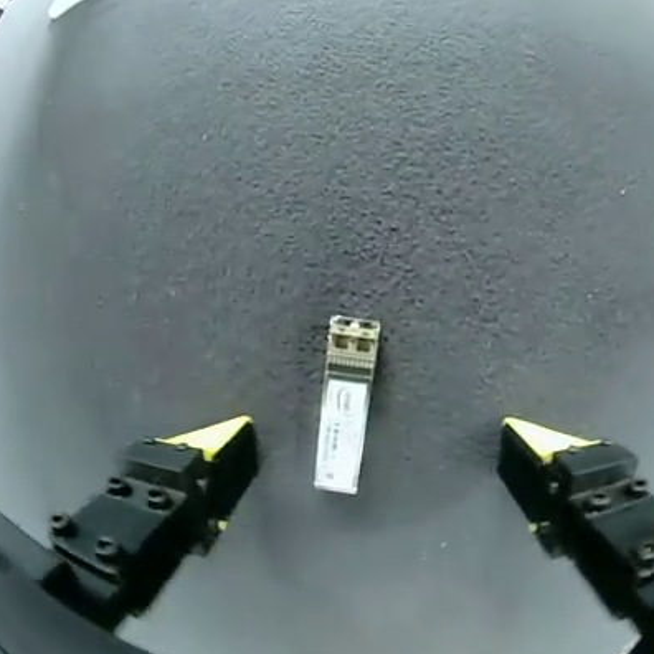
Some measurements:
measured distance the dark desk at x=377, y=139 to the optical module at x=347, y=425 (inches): 3.4
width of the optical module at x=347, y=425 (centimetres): 1.3
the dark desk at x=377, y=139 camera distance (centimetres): 10.3
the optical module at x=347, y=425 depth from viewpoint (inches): 3.7
